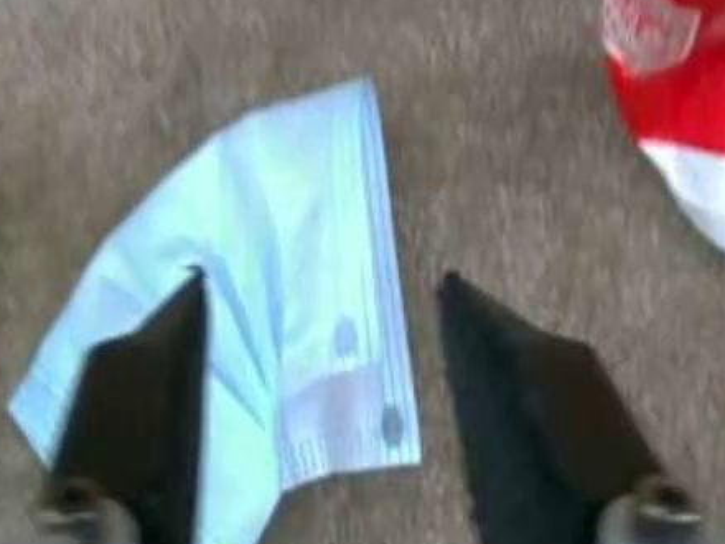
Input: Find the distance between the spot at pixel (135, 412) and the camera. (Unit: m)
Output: 0.095m
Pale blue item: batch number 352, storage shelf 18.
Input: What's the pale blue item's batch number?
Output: 352
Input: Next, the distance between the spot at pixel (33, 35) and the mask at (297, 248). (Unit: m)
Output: 0.128m
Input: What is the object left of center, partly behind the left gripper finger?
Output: A disposable face mask
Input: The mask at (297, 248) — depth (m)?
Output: 0.239m
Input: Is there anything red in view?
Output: Yes, part of a red and white item is in view.
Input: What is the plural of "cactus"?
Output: The plural of "cactus" is "cacti" or "cactuses".
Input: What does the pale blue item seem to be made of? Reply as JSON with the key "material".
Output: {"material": "thin non-woven fabric"}
